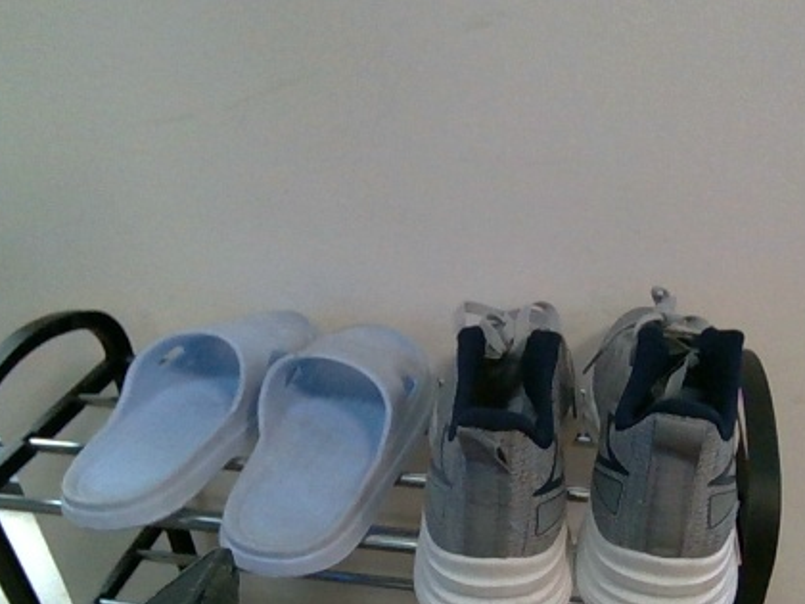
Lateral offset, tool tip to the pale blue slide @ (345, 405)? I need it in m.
Probably 0.104 m to the left.

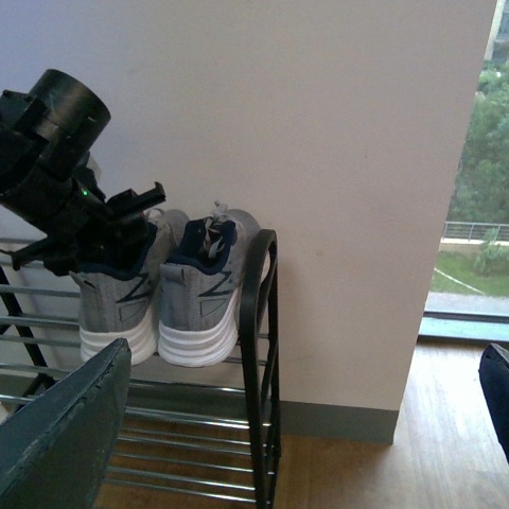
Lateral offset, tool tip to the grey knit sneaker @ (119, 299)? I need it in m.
Probably 0.160 m to the left.

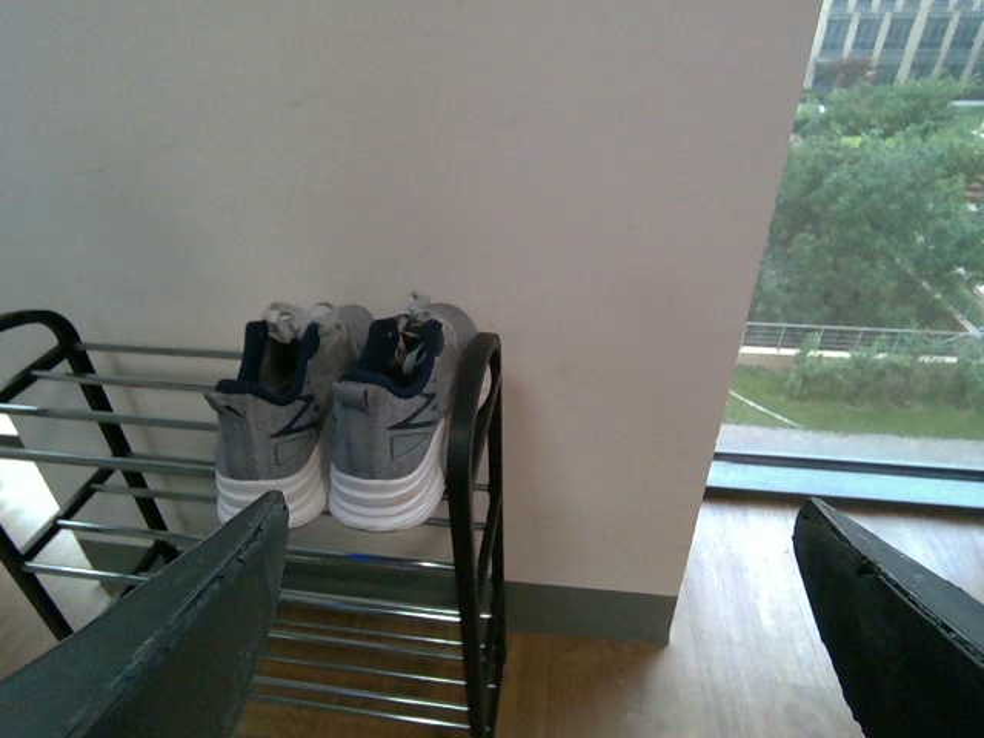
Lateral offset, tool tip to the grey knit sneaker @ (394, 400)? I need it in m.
Probably 0.076 m to the left.

